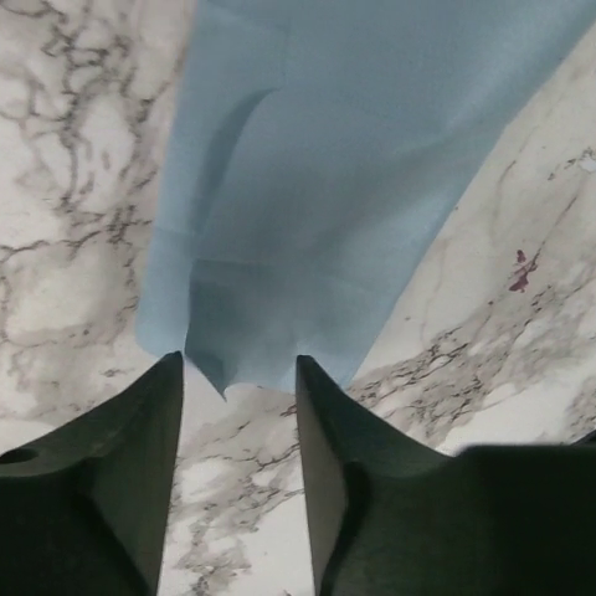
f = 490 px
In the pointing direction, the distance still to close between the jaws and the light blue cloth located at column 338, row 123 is 2.3 cm.
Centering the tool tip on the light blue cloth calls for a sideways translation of 2.5 cm to the right.
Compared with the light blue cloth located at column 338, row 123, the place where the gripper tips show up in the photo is lower.
